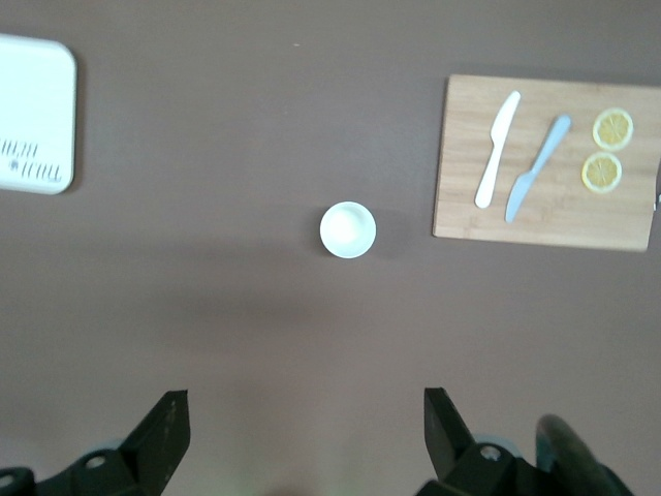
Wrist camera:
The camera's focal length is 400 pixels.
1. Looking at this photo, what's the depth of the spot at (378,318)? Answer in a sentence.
The estimated depth of the spot at (378,318) from the camera is 64.6 centimeters.
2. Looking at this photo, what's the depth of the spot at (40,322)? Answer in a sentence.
The estimated depth of the spot at (40,322) from the camera is 65.6 centimeters.
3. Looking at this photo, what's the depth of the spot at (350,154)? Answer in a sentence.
The estimated depth of the spot at (350,154) from the camera is 61.2 centimeters.
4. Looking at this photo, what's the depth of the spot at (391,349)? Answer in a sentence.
The estimated depth of the spot at (391,349) from the camera is 65.3 centimeters.
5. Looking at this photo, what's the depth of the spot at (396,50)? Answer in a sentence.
The estimated depth of the spot at (396,50) from the camera is 58.9 centimeters.
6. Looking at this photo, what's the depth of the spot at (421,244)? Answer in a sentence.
The estimated depth of the spot at (421,244) from the camera is 62.9 centimeters.
